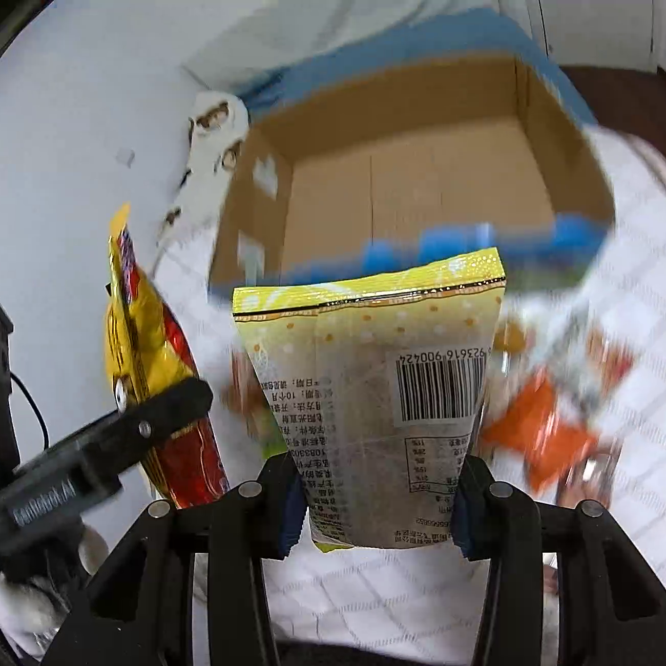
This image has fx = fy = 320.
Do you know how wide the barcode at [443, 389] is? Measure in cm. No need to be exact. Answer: Roughly 2 cm.
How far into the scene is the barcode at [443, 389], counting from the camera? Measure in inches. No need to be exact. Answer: Roughly 3 in.
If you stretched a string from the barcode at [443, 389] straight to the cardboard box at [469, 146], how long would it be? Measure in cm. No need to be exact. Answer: Roughly 35 cm.
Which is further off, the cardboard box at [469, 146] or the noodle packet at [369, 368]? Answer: The cardboard box.
